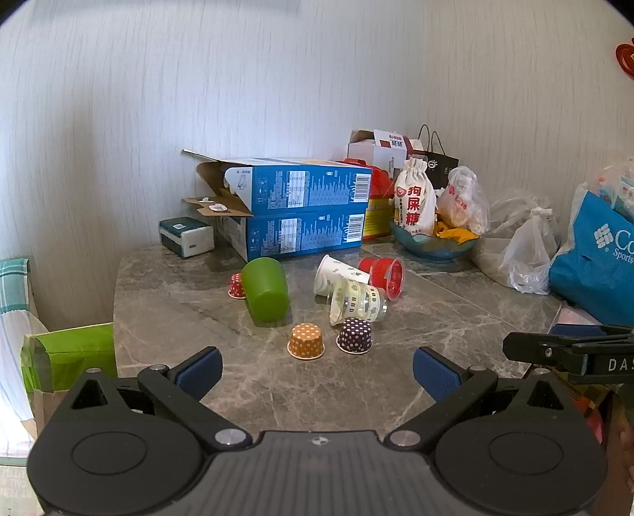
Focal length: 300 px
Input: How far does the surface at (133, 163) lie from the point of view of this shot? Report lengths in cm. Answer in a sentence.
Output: The surface at (133, 163) has a depth from the camera of 58.7 cm.
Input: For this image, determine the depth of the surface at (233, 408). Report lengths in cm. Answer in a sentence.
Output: Relative to the camera, the surface at (233, 408) sits at a depth of 28.1 cm.
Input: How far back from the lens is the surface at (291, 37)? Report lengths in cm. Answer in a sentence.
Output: From the viewpoint of this photo, the surface at (291, 37) is 65.6 cm away.
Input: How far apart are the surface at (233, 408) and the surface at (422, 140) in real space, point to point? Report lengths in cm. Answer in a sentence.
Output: distance from the surface at (233, 408) to the surface at (422, 140) is roughly 110.9 cm
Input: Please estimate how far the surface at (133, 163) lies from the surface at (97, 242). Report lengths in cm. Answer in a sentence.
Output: Measured point to point, the surface at (133, 163) and the surface at (97, 242) are 22.0 cm apart.
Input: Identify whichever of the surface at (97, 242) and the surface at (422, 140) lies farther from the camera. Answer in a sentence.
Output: In this photo, of the surface at (97, 242) and the surface at (422, 140), the more distant one is the surface at (422, 140).
